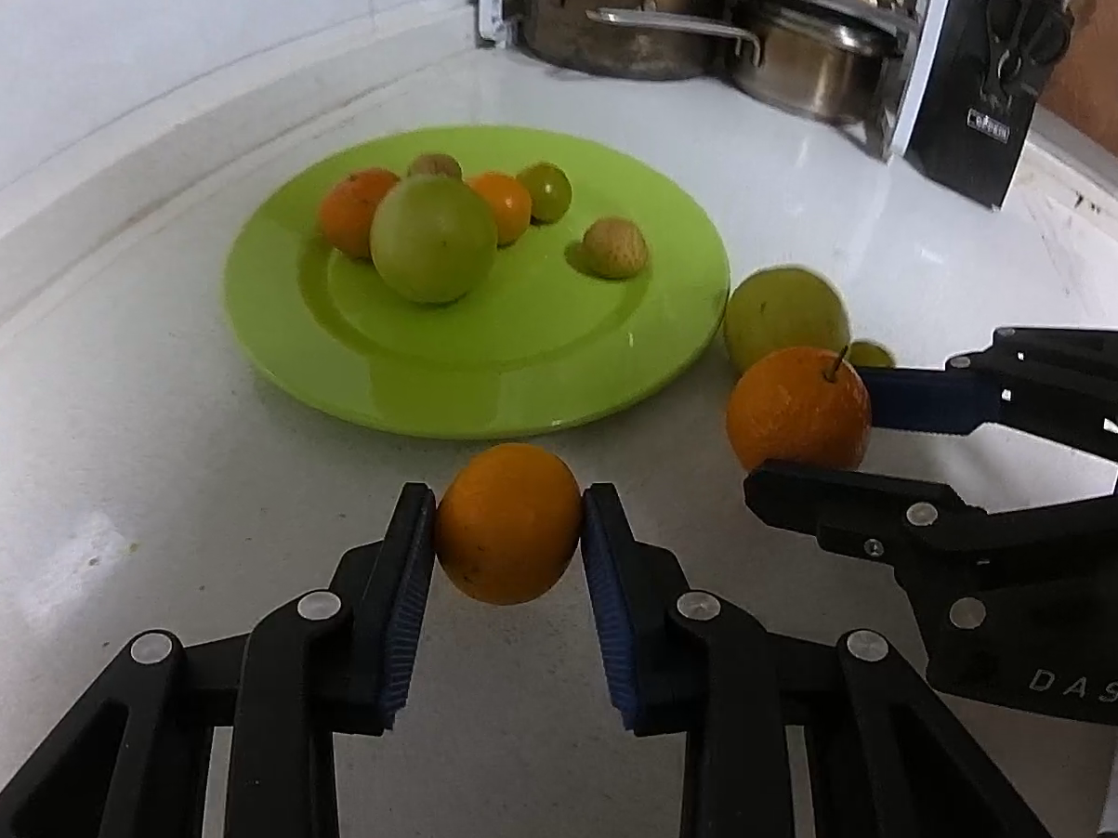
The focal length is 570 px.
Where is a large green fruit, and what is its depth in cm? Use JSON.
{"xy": [433, 236], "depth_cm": 20.2}
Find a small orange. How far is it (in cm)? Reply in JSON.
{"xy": [511, 513], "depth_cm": 10.7}
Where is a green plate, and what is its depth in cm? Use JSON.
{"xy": [547, 346], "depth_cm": 21.5}
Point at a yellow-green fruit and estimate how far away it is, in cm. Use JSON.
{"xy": [780, 307], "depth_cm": 17.9}
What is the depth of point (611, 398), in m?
0.181
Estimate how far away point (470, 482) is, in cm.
11.3
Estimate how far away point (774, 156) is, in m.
0.365
